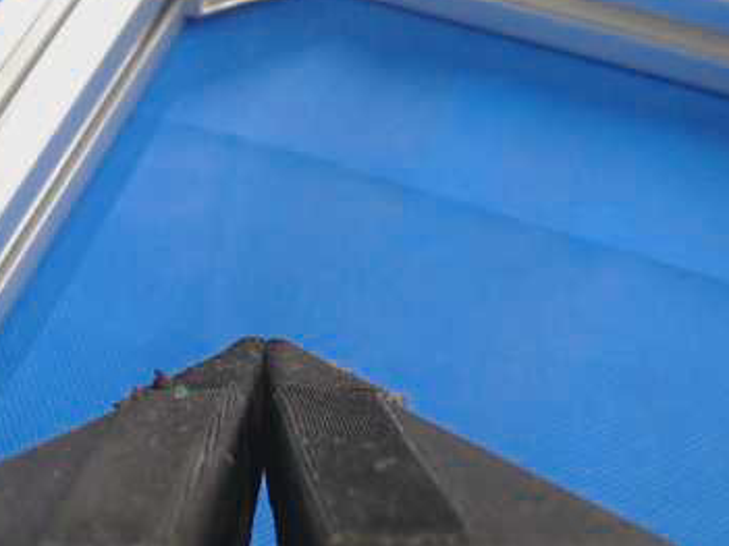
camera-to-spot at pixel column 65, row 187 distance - 28.6 centimetres
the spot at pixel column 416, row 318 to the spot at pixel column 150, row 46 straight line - 9.9 centimetres
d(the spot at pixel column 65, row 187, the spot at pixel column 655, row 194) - 13.6 centimetres
